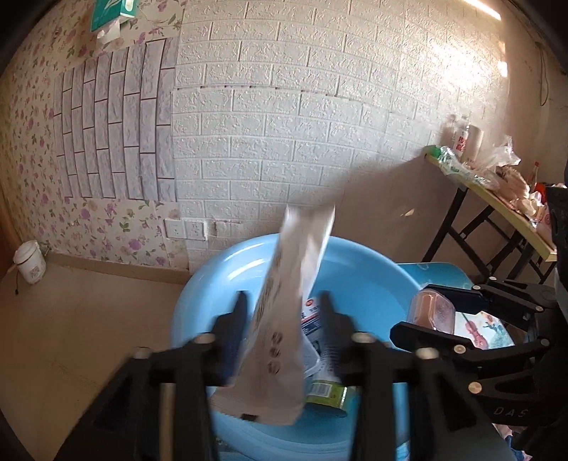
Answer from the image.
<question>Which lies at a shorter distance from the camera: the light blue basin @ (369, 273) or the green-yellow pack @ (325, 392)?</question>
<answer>Pretty sure it's the green-yellow pack.</answer>
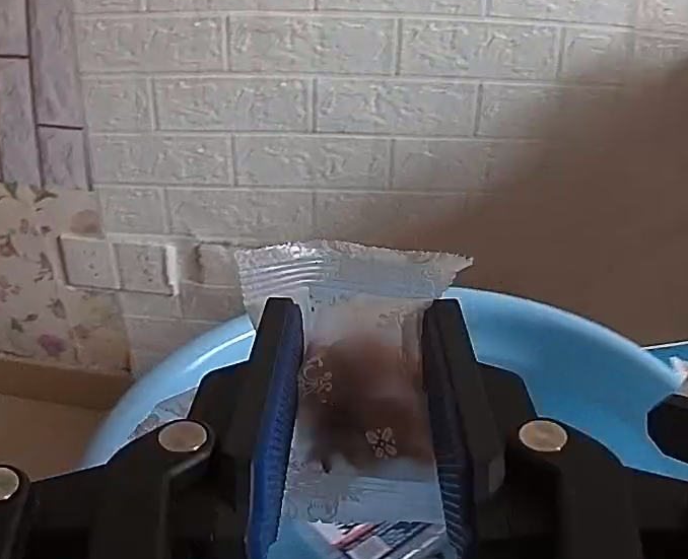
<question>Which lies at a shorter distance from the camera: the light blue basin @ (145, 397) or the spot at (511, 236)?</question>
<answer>Pretty sure it's the light blue basin @ (145, 397).</answer>
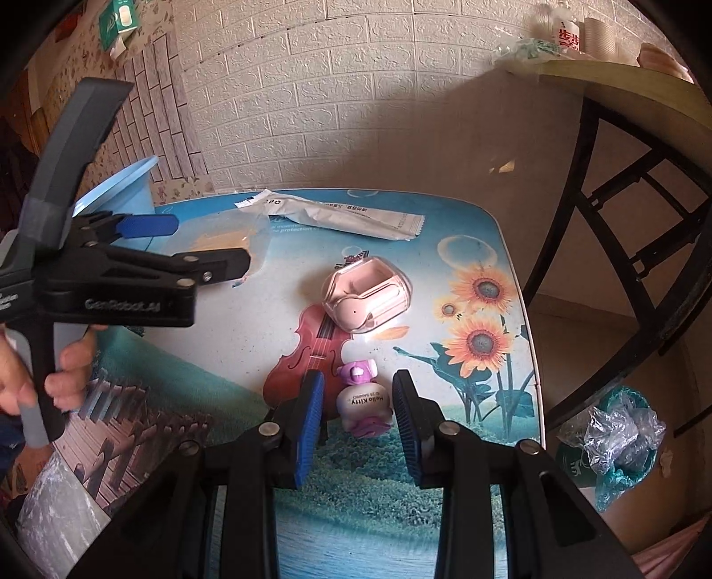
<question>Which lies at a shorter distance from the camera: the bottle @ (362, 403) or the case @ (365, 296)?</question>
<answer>Pretty sure it's the bottle.</answer>
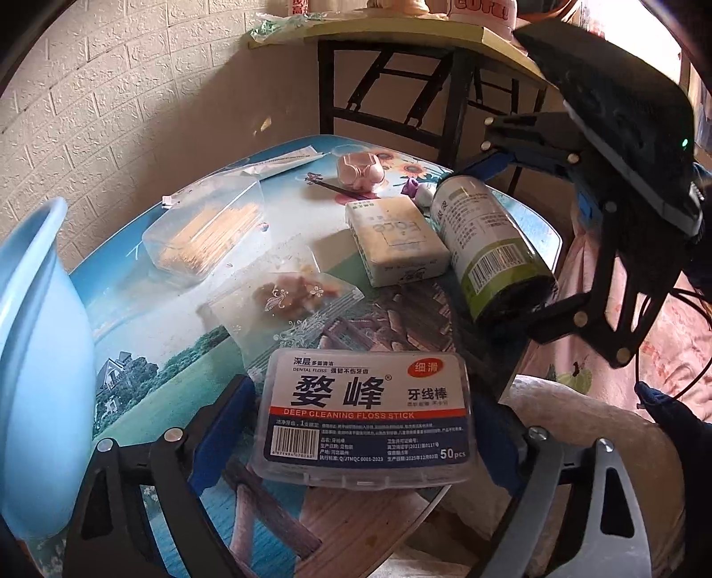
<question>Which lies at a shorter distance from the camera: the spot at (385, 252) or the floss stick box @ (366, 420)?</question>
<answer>Pretty sure it's the floss stick box @ (366, 420).</answer>
